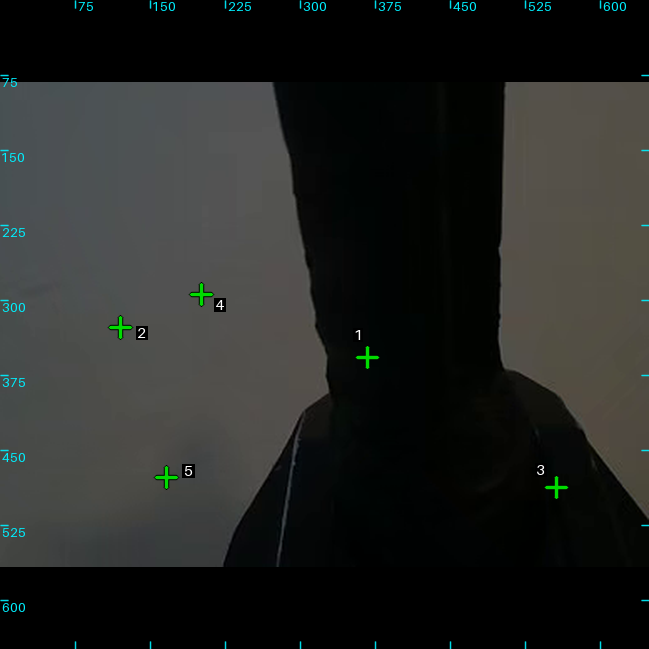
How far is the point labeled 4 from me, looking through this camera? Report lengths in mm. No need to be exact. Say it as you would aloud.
three hundred one millimetres
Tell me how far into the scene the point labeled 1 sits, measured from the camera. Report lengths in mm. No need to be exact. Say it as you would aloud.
sixty-four millimetres
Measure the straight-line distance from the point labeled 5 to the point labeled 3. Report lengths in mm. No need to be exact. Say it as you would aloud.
three hundred fourteen millimetres
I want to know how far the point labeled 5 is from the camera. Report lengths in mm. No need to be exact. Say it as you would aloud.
three hundred sixty-two millimetres
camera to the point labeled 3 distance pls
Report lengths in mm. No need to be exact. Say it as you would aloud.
seventy-three millimetres
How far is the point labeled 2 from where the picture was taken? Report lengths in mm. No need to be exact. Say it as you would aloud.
three hundred seven millimetres
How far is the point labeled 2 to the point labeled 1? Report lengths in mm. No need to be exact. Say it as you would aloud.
two hundred sixty millimetres
